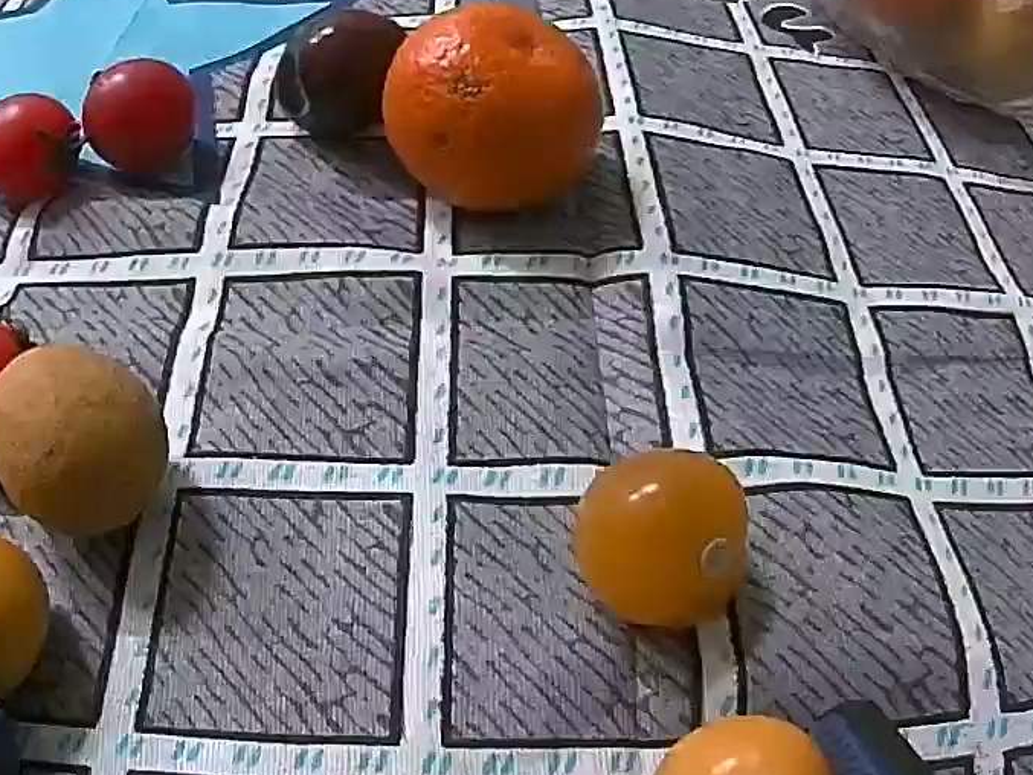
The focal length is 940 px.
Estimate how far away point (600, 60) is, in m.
0.197
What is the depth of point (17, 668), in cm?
10.8
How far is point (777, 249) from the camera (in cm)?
16.3
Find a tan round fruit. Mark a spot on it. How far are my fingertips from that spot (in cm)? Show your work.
Where the fingertips would meet: pixel (406, 680), depth ≈ 13.1 cm
Tan round fruit: pixel (78, 434), depth ≈ 11.6 cm
Forward = object depth - fingertip depth = 11.6 - 13.1 = -1.5 cm
Right of the fingertips ≈ -4.2 cm
Down from the fingertips ≈ -3.5 cm
Straight-line distance = sqrt(forward^2 + right^2 + down^2) = sqrt((-1.5)^2 + (-4.2)^2 + (-3.5)^2) = 5.7 cm
